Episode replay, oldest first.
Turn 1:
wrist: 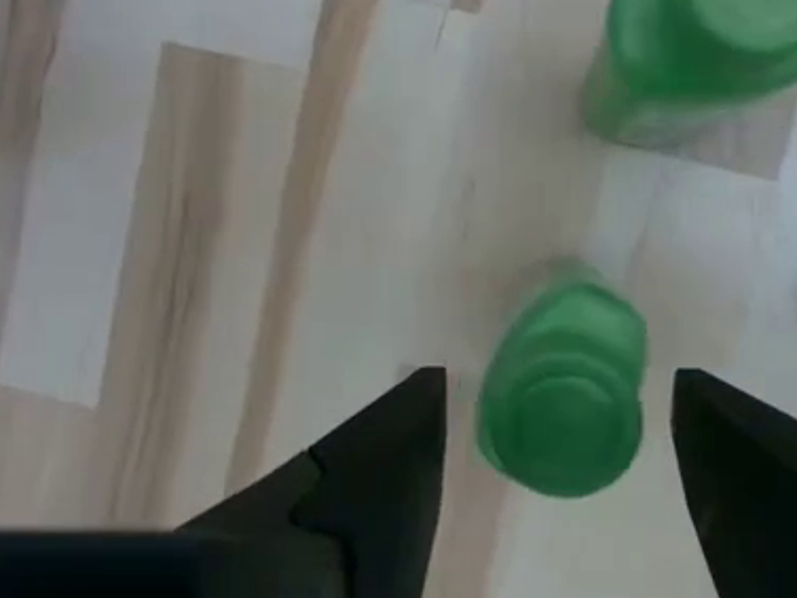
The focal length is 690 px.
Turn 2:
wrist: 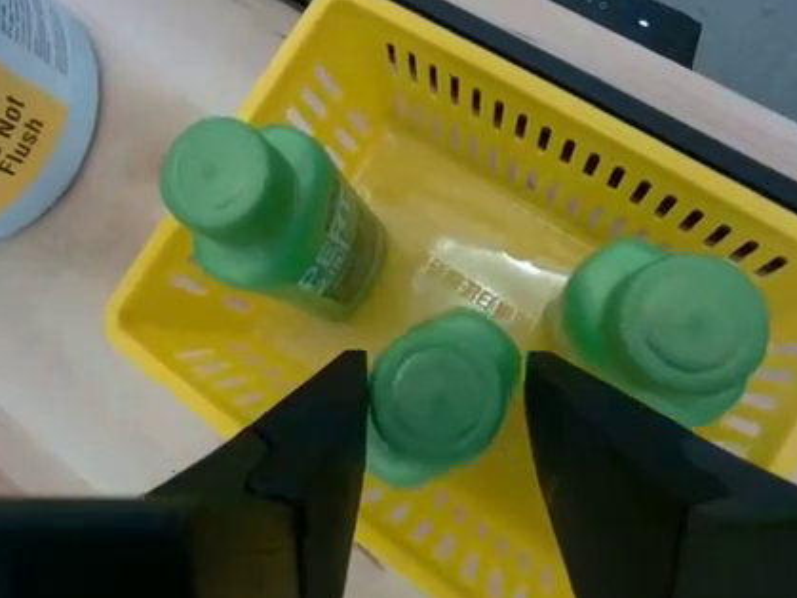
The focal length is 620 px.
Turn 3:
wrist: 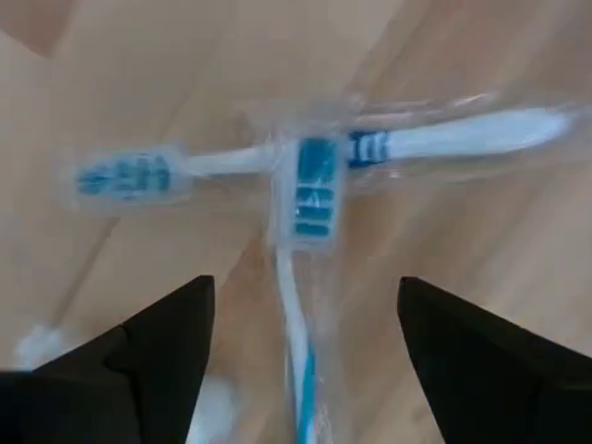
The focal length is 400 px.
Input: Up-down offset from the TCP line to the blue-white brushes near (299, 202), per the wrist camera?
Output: up by 2.0 cm
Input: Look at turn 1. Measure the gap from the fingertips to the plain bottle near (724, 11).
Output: ~6.0 cm
